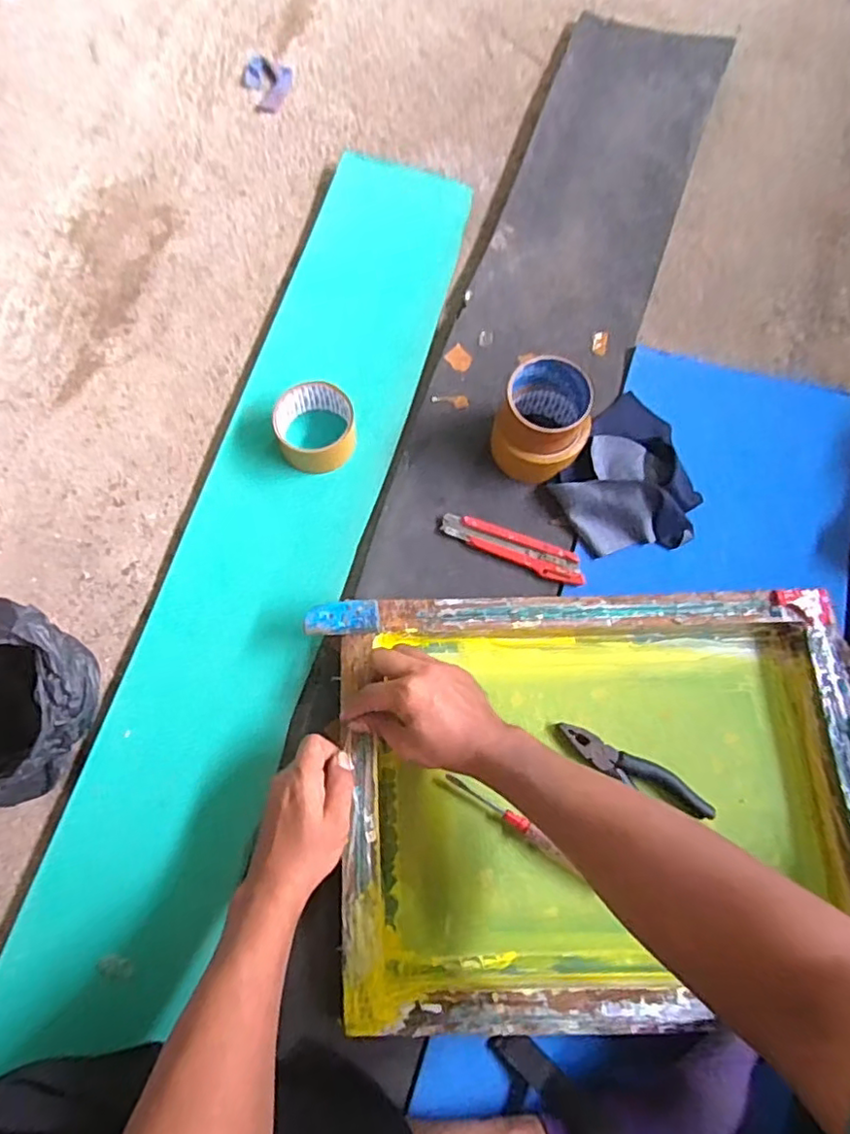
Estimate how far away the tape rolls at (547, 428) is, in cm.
63.1
